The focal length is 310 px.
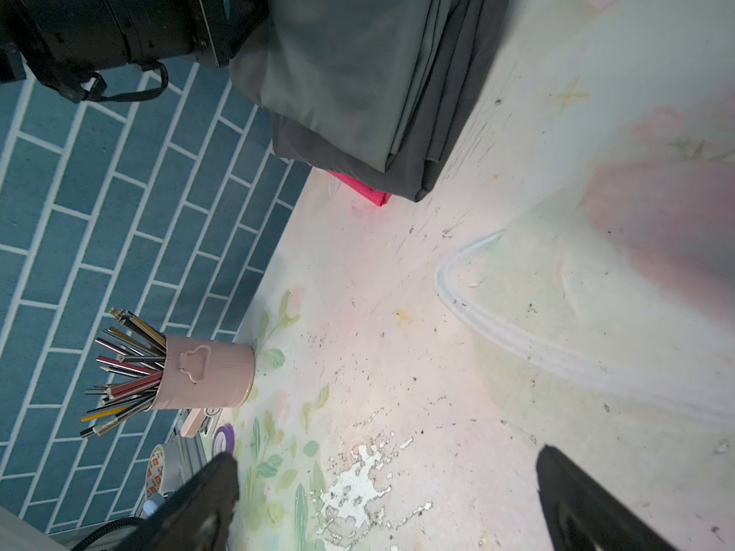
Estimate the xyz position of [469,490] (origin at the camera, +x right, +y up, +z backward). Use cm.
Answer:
(7.5, -14.8, -22.0)

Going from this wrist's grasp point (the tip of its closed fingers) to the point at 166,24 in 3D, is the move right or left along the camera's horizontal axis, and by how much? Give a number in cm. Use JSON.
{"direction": "left", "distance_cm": 14.7}

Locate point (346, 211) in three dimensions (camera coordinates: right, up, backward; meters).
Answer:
(-0.025, 0.076, -0.406)

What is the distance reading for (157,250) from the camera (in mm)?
475

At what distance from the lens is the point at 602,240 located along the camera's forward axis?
203 millimetres

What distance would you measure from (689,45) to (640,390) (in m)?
0.211

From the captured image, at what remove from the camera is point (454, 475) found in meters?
0.230

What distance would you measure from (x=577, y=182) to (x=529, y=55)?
131mm

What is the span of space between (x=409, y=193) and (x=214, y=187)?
0.328m

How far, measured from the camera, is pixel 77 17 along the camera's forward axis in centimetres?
20.9

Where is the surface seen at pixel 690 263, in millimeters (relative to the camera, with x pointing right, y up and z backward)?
(186, 7, -170)

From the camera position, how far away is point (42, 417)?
472mm

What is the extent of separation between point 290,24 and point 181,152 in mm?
256

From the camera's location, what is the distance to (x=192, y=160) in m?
0.458

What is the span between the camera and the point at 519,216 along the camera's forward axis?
0.247 metres

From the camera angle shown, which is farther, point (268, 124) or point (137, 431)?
point (137, 431)

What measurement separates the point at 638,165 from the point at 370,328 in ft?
0.816

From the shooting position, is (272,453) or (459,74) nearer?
(459,74)

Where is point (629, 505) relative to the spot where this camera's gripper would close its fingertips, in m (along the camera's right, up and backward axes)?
(0.142, -0.066, -0.068)

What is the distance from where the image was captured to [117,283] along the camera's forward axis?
0.463m

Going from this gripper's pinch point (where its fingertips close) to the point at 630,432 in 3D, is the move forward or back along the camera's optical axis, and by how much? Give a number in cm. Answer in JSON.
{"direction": "forward", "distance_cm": 7.6}

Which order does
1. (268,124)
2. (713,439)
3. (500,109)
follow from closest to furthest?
(713,439), (500,109), (268,124)

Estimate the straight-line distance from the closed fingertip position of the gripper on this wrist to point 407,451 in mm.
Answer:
194

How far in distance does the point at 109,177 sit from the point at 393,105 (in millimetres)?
372

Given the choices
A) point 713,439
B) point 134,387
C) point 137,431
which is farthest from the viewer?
point 137,431

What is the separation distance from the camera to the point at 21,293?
409 millimetres

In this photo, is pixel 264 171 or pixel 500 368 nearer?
pixel 500 368
